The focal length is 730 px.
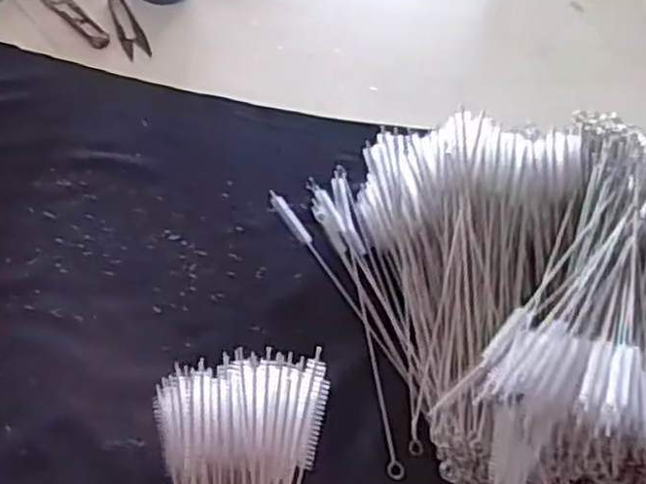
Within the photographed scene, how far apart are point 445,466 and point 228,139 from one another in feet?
1.013

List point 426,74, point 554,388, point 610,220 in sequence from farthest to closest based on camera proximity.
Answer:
1. point 426,74
2. point 610,220
3. point 554,388

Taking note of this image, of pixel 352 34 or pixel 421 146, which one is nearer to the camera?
pixel 421 146

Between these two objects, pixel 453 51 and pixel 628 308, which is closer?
pixel 628 308

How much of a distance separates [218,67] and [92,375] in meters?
0.353

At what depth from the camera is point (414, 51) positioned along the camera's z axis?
0.807m

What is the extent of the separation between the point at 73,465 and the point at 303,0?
56.3 cm

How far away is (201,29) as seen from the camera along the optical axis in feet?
2.459

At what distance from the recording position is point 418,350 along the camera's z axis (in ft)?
1.900

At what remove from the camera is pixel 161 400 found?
18.94 inches

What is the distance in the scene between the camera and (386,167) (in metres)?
0.614

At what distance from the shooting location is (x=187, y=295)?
0.574m

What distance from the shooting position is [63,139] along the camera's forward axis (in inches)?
24.56

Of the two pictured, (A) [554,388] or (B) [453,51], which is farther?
(B) [453,51]

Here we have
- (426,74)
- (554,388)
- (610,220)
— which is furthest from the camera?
(426,74)

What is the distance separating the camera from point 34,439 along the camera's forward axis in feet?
1.591

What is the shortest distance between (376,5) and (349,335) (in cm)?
43.1

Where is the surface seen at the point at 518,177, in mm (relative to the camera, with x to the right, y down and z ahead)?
(142, -52, 606)

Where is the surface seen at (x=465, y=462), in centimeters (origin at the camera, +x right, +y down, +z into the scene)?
(8.7, 14.3, 53.9)

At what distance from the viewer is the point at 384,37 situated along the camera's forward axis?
813 mm

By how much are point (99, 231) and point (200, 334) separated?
0.398 feet

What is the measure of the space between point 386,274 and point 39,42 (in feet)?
1.324

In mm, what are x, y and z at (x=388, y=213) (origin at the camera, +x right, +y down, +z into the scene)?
(48, -25, 612)
